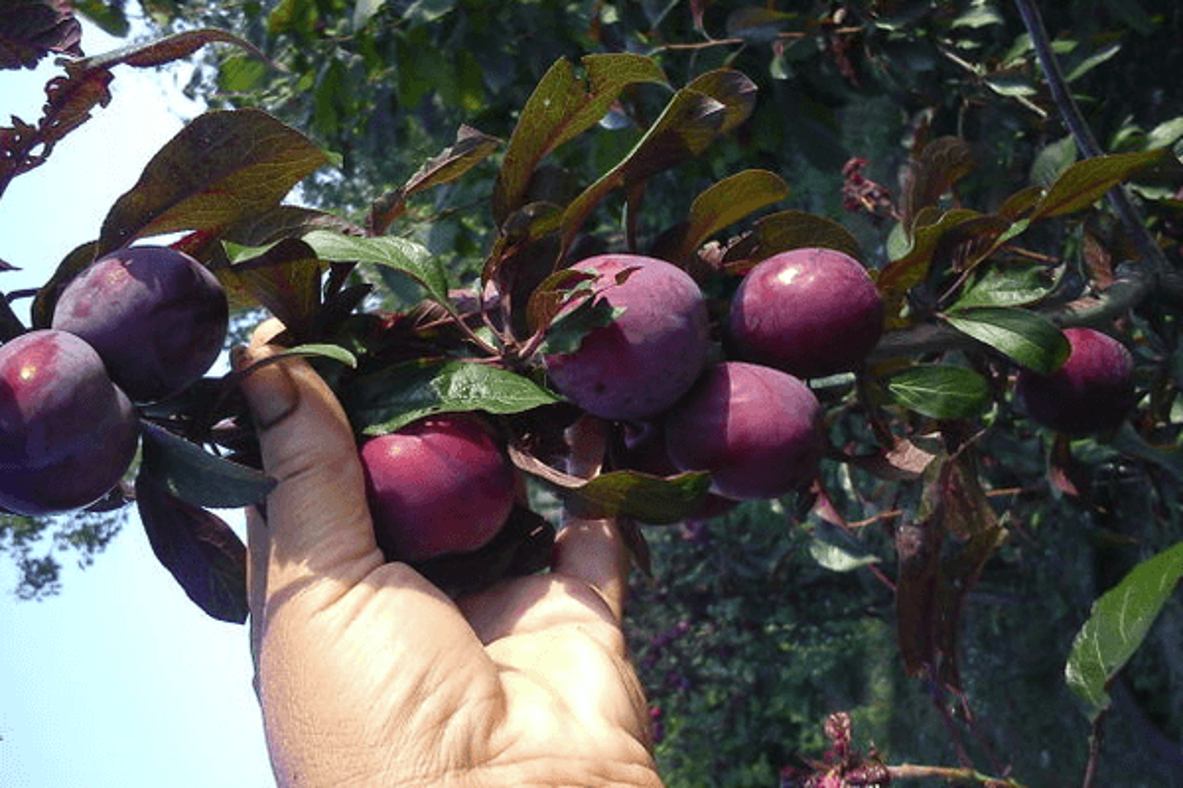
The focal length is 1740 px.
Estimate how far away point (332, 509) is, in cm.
44.5
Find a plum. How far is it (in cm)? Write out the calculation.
Pixel: (148, 318)
Endpoints: (66, 286), (221, 347)
Apparent size = sqrt((221 - 66)^2 + (347 - 286)^2) = 167 px
Physical size ≈ 4.0 cm
Depth = focal length * physical size / apparent size = 1740 * 4.0 / 167 = 41.7 cm
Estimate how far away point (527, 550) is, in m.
0.505
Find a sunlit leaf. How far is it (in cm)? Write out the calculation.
Pixel: (211, 176)
Endpoints: (99, 237), (304, 136)
Apparent size = sqrt((304 - 99)^2 + (237 - 136)^2) = 229 px
Physical size ≈ 5.8 cm
Depth = focal length * physical size / apparent size = 1740 * 5.8 / 229 = 44.1 cm
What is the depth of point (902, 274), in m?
0.513
